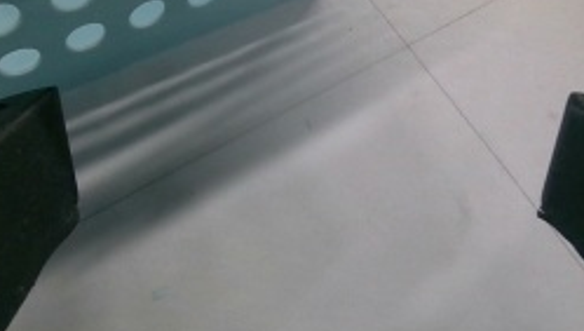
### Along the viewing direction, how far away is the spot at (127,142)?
roughly 5.0 inches

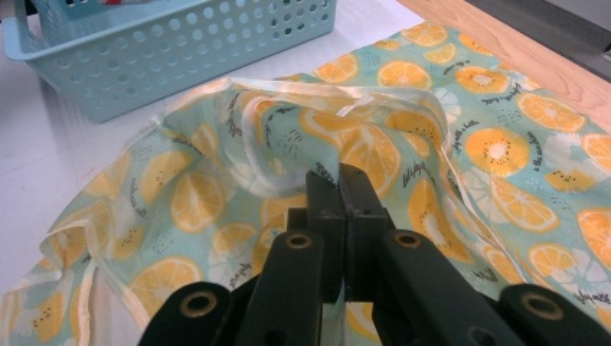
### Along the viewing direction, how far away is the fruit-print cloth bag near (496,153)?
roughly 10.2 inches

